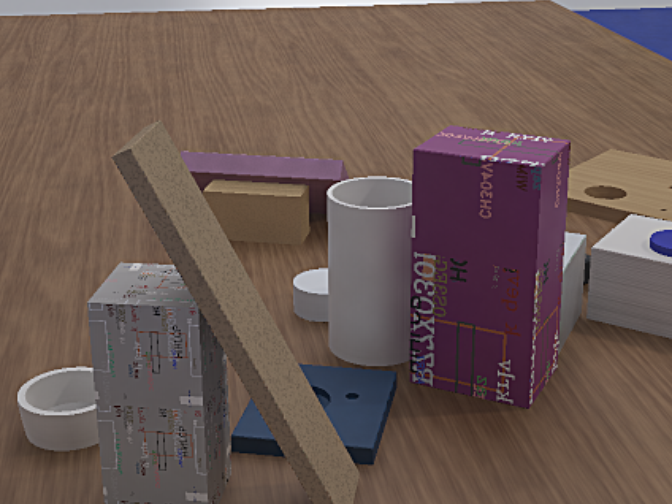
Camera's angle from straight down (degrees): 68
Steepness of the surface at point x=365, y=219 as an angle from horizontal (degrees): 90
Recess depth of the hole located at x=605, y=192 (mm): 12
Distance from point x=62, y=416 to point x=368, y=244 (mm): 217
